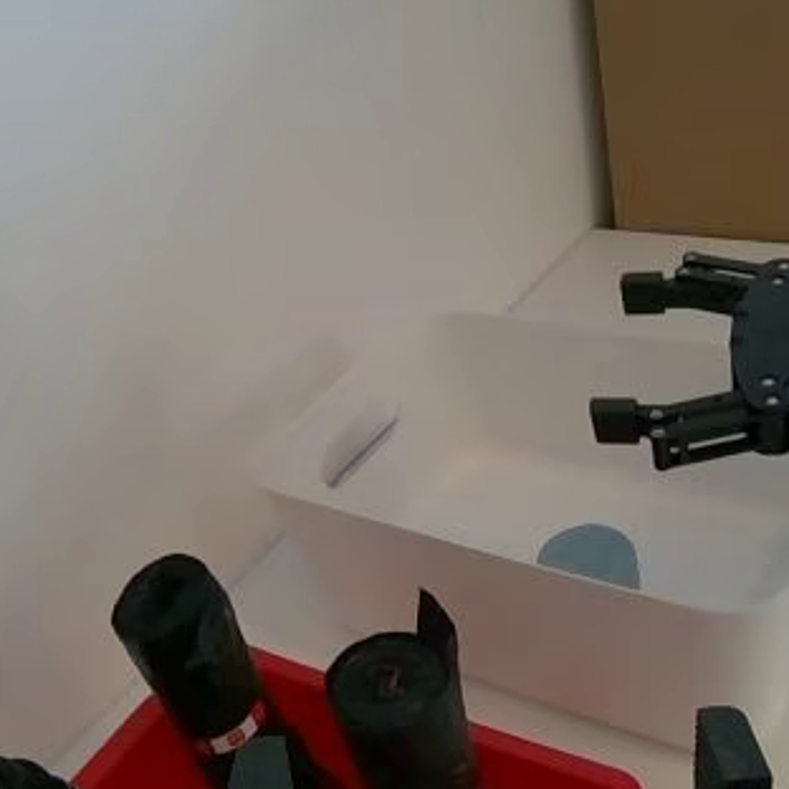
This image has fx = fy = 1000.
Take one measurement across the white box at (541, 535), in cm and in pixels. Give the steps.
Real size ≈ 21.7 cm
Opposite edges: (492, 680), (611, 333)
Size in the image = √((611 - 492)² + (680 - 333)²) = 367 px
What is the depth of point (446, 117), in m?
0.746
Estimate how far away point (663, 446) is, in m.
0.380
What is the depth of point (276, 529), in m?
0.671
